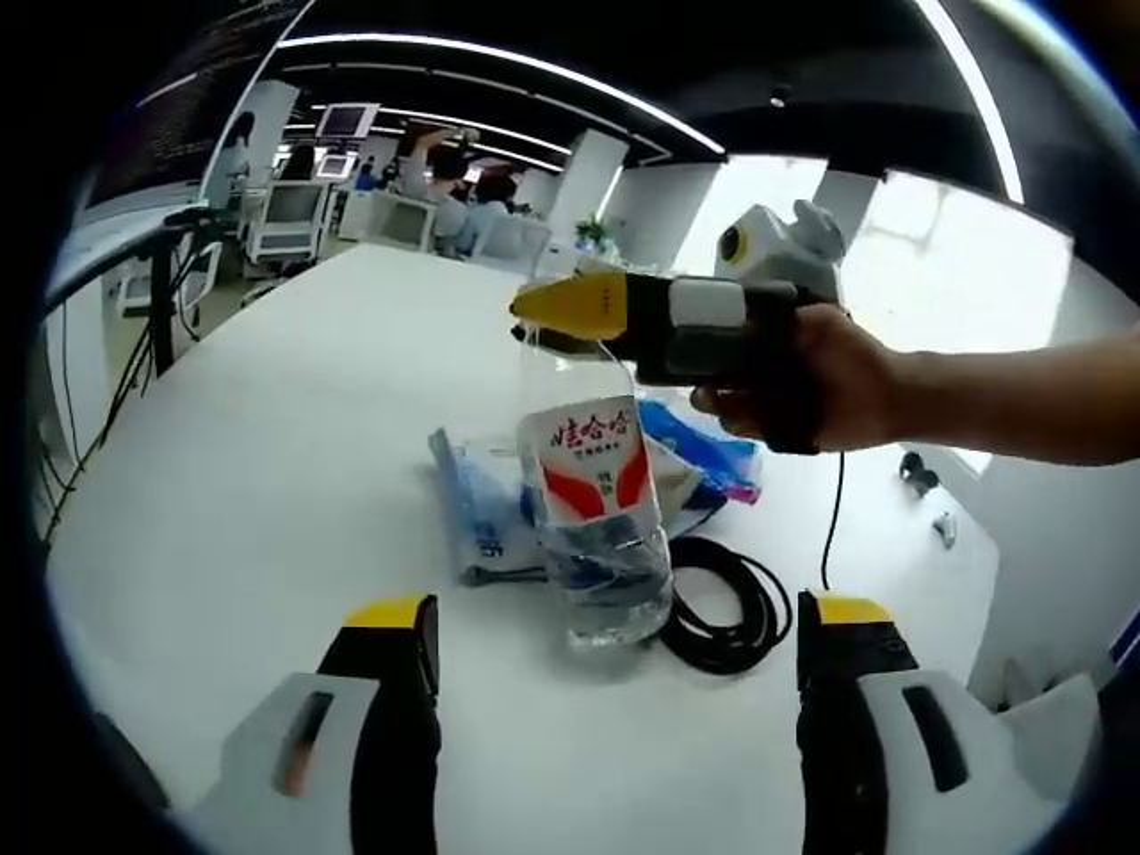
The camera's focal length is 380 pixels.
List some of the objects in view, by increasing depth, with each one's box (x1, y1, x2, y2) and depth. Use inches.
- coiled black cable: [659, 536, 793, 675]; 7.3 in
- blue white plastic package: [429, 429, 725, 584]; 8.1 in
- blue plastic bag: [638, 399, 762, 508]; 12.7 in
- white office chair: [367, 191, 436, 253]; 66.6 in
- white office chair: [470, 216, 552, 278]; 80.2 in
- green potted plant: [575, 217, 607, 253]; 125.4 in

